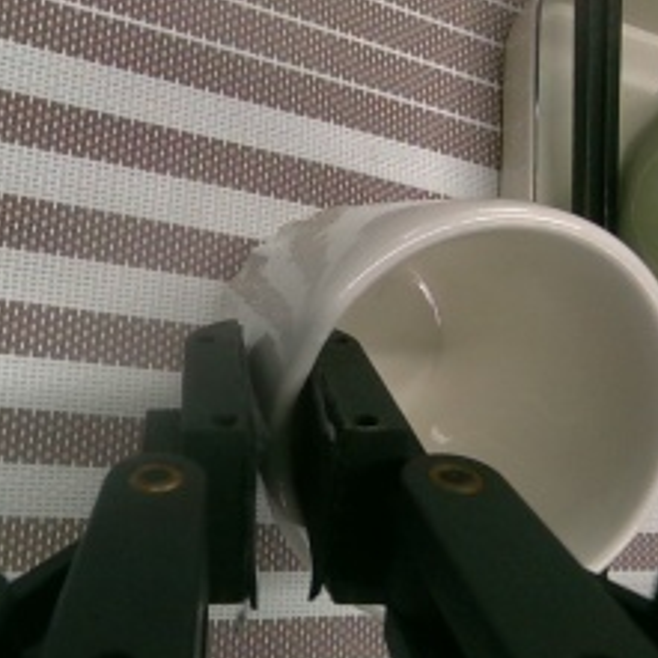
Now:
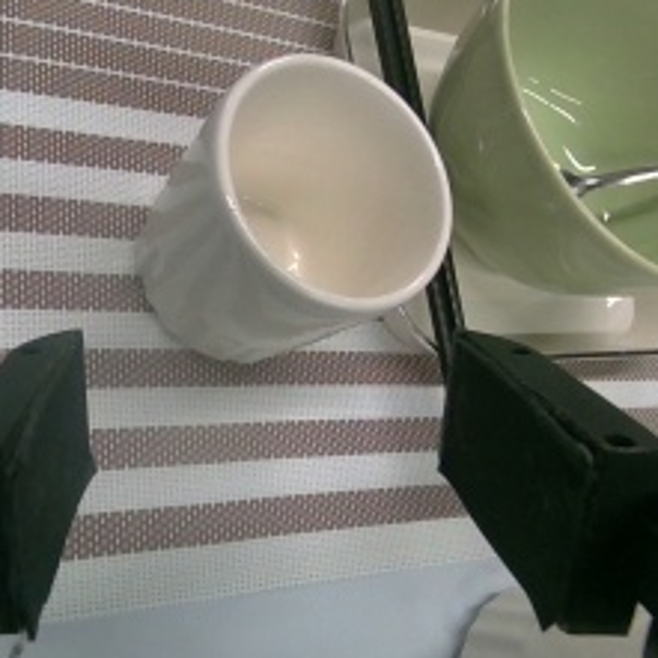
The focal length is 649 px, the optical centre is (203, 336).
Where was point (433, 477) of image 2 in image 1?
hidden
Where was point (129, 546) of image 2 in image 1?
out of view
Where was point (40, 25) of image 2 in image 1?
out of view
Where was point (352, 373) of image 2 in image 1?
hidden
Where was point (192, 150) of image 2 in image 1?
[326, 223]
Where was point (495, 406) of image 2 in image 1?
on the gripper
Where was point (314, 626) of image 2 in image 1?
out of view
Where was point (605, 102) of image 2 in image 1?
out of view
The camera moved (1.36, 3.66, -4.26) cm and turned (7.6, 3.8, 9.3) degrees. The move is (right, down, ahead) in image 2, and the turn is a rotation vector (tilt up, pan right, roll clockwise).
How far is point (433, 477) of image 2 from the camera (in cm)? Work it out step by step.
Match in image 1: hidden, so can't triangulate
Depth by eye ≈ 21.9 cm
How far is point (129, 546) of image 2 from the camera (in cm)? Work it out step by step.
Match in image 1: out of view, so can't triangulate
Depth by eye ≈ 17.6 cm
